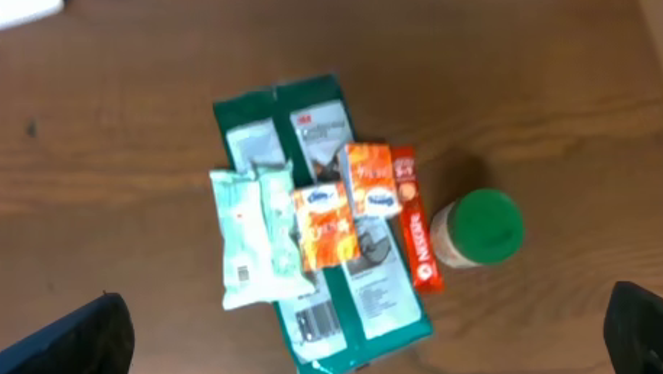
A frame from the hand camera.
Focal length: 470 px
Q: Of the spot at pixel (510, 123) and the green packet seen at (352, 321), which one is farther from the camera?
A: the spot at pixel (510, 123)
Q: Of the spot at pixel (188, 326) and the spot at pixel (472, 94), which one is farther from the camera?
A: the spot at pixel (472, 94)
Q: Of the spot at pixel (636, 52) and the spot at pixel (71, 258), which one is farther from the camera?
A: the spot at pixel (636, 52)
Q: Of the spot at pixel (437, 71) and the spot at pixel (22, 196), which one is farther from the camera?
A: the spot at pixel (437, 71)
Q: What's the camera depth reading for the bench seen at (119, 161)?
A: 0.489 m
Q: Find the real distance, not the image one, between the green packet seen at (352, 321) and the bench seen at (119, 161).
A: 0.284 m
